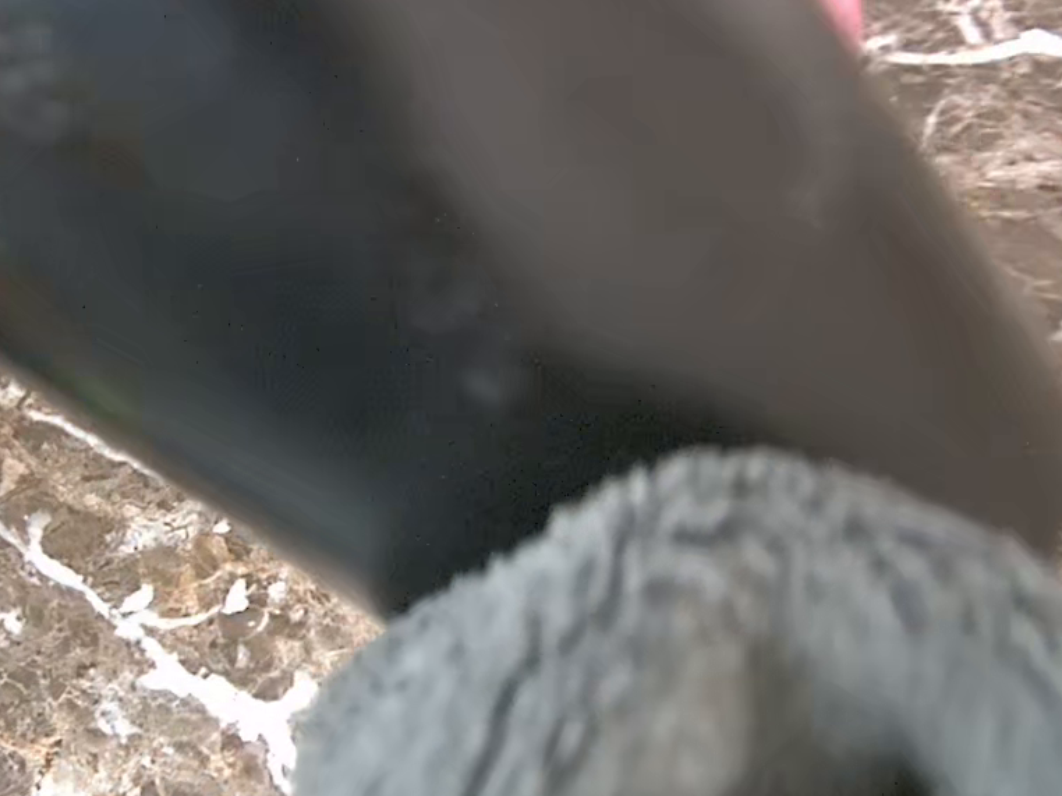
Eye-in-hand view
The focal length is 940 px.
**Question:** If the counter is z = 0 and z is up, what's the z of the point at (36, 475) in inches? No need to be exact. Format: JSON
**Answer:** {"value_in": 0}

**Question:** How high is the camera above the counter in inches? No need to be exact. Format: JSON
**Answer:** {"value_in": 9}

